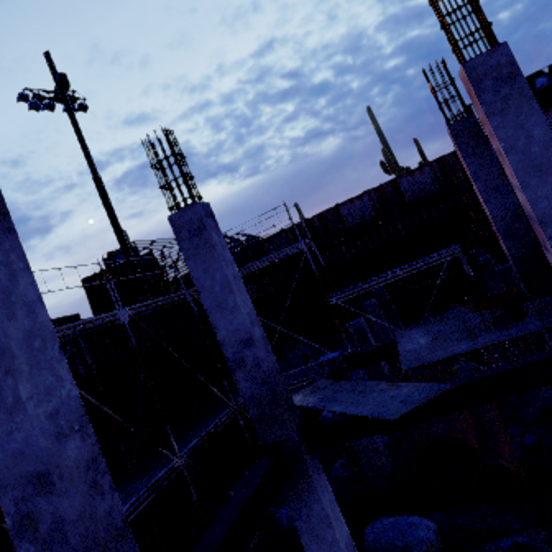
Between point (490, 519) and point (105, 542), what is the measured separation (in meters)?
10.0

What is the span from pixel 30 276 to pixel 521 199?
21.8ft

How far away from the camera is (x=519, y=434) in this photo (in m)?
17.6

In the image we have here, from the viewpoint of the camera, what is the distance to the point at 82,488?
4.08 metres

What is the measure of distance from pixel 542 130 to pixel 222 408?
42.0ft

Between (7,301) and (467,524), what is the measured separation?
11.0m

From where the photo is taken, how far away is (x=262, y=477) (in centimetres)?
736

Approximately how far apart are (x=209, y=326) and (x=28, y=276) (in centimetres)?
1702

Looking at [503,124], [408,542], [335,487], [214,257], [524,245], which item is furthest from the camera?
[335,487]

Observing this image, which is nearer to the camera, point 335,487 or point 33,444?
point 33,444

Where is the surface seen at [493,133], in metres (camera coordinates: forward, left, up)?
(7.56, -2.93, 1.97)

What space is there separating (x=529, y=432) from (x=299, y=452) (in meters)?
11.3

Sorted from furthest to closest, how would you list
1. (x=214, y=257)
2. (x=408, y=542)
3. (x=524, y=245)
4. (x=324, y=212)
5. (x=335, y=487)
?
(x=324, y=212) > (x=335, y=487) > (x=524, y=245) > (x=408, y=542) > (x=214, y=257)

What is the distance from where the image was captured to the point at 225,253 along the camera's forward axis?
29.6 feet

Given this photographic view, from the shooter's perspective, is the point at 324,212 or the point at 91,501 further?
the point at 324,212

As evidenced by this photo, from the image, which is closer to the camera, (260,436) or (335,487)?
(260,436)

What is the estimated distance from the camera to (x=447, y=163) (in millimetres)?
33240

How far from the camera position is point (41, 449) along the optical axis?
152 inches

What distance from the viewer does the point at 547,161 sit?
7.36 meters

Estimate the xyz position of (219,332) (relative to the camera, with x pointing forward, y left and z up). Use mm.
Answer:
(8803, 1004, -937)

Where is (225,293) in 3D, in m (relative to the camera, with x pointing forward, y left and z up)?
(8.70, 0.88, -0.27)

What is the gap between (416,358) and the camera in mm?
10437

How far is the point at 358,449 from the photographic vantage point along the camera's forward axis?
1356cm
